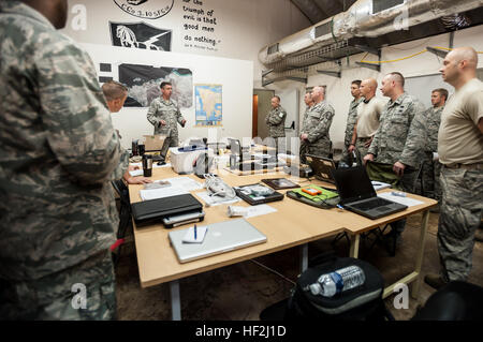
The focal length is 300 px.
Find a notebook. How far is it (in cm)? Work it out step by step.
Pixel: (216, 239)
Edge pixels: (173, 248), (264, 235)
Span in pixels = √((264 − 173)² + (248 − 235)²) = 92 px
True span ≈ 33.5 cm
Depth = focal length × true span ÷ span in pixels = 300 × 33.5 ÷ 92 = 109.2 cm
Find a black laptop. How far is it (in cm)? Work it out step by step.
Pixel: (362, 194)
Edge pixels: (333, 172), (391, 213)
Span in pixels = √((391 − 333)² + (213 − 172)²) = 71 px
True span ≈ 35.0 cm
Depth = focal length × true span ÷ span in pixels = 300 × 35.0 ÷ 71 = 147.9 cm
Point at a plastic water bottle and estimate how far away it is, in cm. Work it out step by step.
Pixel: (338, 281)
Edge pixels: (310, 291), (363, 273)
Span in pixels = √((363 − 310)² + (291 − 273)²) = 56 px
True span ≈ 18.2 cm
Depth = focal length × true span ÷ span in pixels = 300 × 18.2 ÷ 56 = 97.5 cm
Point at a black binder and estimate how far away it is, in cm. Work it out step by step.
Pixel: (163, 208)
Edge pixels: (132, 214), (199, 202)
Span in pixels = √((199 − 132)² + (214 − 202)²) = 68 px
True span ≈ 28.7 cm
Depth = focal length × true span ÷ span in pixels = 300 × 28.7 ÷ 68 = 126.6 cm
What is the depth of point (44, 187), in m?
0.764
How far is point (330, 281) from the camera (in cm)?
96.4
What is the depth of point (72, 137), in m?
0.740
